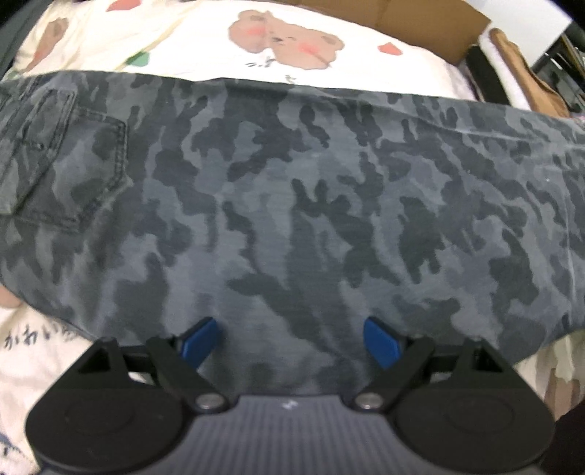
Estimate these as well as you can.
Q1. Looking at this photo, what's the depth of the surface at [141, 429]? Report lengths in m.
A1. 0.041 m

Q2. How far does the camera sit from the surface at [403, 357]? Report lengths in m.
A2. 0.077 m

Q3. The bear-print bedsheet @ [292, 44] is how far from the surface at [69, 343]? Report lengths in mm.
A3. 465 mm

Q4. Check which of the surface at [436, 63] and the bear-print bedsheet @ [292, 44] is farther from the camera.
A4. the surface at [436, 63]

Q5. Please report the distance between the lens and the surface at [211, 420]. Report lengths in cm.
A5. 4.8 cm

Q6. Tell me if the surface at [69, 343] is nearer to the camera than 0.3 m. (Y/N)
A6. Y

